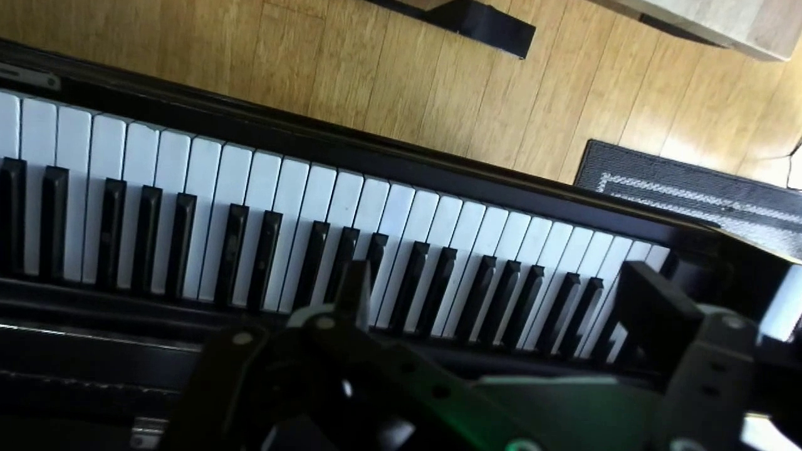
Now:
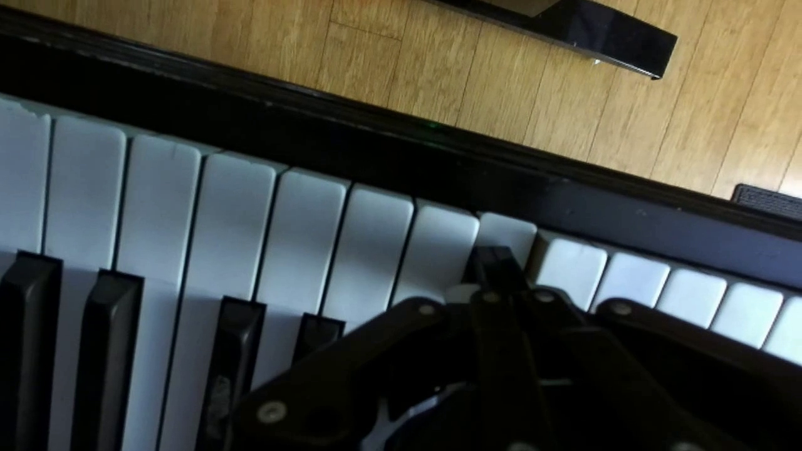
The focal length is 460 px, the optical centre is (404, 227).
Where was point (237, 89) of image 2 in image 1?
[231, 115]
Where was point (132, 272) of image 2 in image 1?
[192, 194]
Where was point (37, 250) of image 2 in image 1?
[151, 185]
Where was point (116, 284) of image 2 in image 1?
[186, 198]
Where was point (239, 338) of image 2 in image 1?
[239, 219]
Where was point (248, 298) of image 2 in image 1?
[241, 204]
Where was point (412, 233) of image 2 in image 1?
[309, 177]
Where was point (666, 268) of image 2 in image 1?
[413, 190]
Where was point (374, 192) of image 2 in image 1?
[292, 160]
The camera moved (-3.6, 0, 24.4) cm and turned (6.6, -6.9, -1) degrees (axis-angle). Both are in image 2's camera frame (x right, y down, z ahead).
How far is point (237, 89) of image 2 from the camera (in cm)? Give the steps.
Same point in image 1: (231, 115)
Lens distortion: small
Without the rotation = (231, 115) rotated by (-6.6, 6.9, 1) degrees = (296, 171)
Disparity in y = 171 - 89 = 82 px
Pixels from centre = 171 - 227 = -56 px
Depth = (focal length * move down - pixels from centre * move ahead) / disparity = (460 * 0 - (-56) * 24.4) / 82 = (0 - (-1366.4)) / 82 = 1366.4 / 82 = 16.7 cm
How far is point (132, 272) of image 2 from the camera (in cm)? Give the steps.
Same point in image 1: (192, 194)
Lens distortion: small
Without the rotation = (192, 194) rotated by (-6.6, 6.9, 1) degrees = (256, 244)
Disparity in x = 256 - 132 = 124 px
Pixels from centre = 256 - 404 = -148 px
Depth = (focal length * move right - pixels from centre * move ahead) / disparity = (460 * (-3.6) - (-148) * 24.4) / 124 = (-1656 - (-3611.2)) / 124 = 1955.2 / 124 = 15.8 cm
